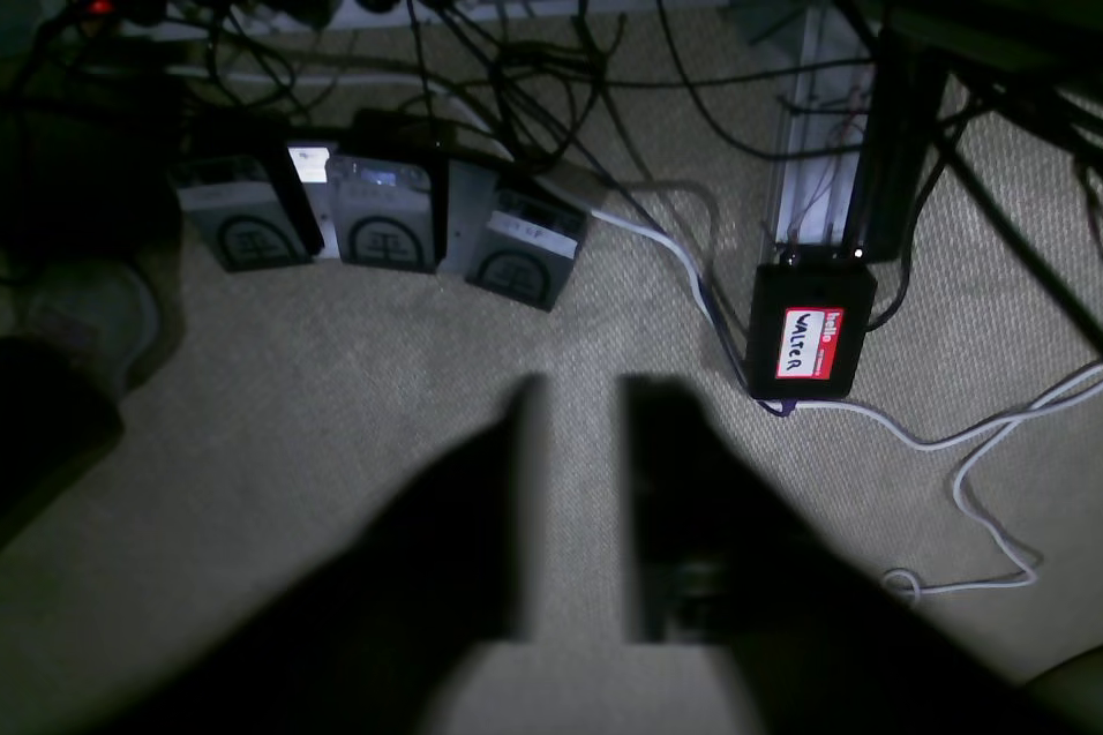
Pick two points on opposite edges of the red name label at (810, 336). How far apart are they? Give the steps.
Physical size ~ 6.9 cm
Edges: (804, 379), (815, 307)
Size in pixels = sqrt((815 - 804)**2 + (379 - 307)**2) = 73 px
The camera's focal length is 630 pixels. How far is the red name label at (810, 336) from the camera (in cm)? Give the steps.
Depth = focal length * physical size / size in pixels = 630 * 6.9 / 73 = 59.5 cm
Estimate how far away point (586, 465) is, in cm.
72.3
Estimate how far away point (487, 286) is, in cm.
58.9
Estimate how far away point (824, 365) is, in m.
0.570
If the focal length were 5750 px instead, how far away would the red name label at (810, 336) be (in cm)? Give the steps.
Depth = focal length * physical size / size in pixels = 5750 * 6.9 / 73 = 543.5 cm
